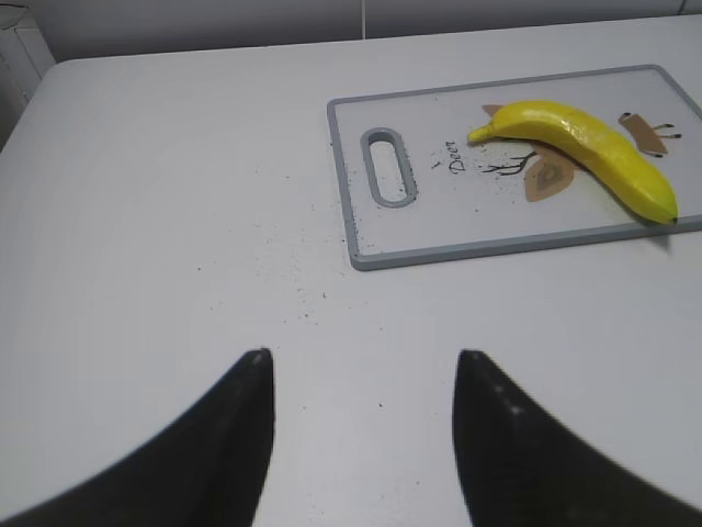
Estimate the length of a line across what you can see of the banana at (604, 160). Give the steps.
Actual span ~ 16.5 cm
Opposite edges: (495, 113), (673, 190)
Span in pixels = sqrt((673 - 495)**2 + (190 - 113)**2) = 194 px
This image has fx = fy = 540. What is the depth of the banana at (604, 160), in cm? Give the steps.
Depth = focal length * actual span / span in pixels = 540 * 16.5 / 194 = 45.9 cm
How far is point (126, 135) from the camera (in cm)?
55.4
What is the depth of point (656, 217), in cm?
42.5
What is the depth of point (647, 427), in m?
0.34
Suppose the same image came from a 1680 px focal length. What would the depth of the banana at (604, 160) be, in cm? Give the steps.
Depth = focal length * actual span / span in pixels = 1680 * 16.5 / 194 = 142.9 cm
